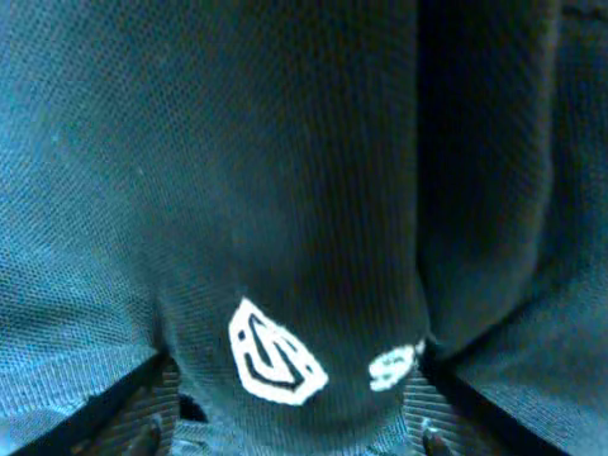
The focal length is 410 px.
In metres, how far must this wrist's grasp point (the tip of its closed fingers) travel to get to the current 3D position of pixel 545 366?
0.059

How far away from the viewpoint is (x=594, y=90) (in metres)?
0.071

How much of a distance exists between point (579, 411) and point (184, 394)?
9.5cm

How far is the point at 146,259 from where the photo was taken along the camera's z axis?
0.082m

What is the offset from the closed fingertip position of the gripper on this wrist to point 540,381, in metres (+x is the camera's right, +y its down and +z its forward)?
(0.059, 0.002, 0.002)

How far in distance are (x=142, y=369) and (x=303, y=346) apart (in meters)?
0.032

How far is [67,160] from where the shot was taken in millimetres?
73

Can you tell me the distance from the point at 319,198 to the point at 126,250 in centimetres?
4.2

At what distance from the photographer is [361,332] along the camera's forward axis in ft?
0.253

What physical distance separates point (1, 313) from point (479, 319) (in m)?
0.101

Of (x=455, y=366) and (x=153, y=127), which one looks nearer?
(x=153, y=127)

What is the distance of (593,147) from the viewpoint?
0.246 feet

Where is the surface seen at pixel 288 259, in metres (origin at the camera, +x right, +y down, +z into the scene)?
(-0.003, 0.005, 0.073)

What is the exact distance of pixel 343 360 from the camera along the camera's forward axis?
3.16 inches

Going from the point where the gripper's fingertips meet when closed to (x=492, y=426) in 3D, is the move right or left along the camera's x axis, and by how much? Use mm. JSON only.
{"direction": "right", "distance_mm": 31}

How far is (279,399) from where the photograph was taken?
0.285 ft

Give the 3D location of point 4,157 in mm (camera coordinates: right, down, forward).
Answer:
(-55, -13, 73)

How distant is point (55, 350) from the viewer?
9.1 cm

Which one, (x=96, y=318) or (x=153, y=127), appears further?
(x=96, y=318)

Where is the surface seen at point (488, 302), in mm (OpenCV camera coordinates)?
(36, 15, 82)

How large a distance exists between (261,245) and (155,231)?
0.87 inches

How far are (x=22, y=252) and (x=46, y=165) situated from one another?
22 mm

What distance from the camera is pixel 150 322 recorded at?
88 millimetres

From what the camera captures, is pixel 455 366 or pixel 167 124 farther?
pixel 455 366
